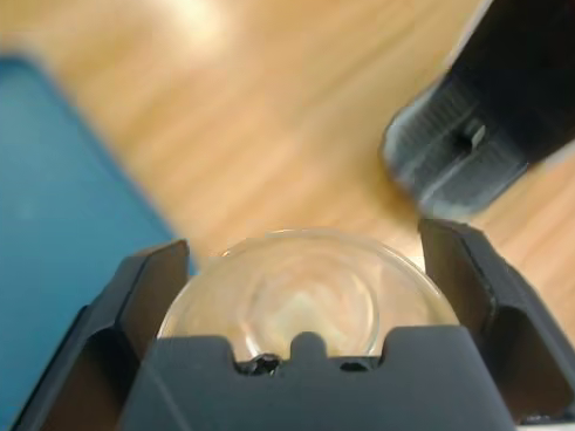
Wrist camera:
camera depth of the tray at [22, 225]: 245 millimetres
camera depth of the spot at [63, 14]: 289 millimetres
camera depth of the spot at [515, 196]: 245 millimetres
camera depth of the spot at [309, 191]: 248 millimetres
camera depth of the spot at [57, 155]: 258 millimetres
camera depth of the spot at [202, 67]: 275 millimetres
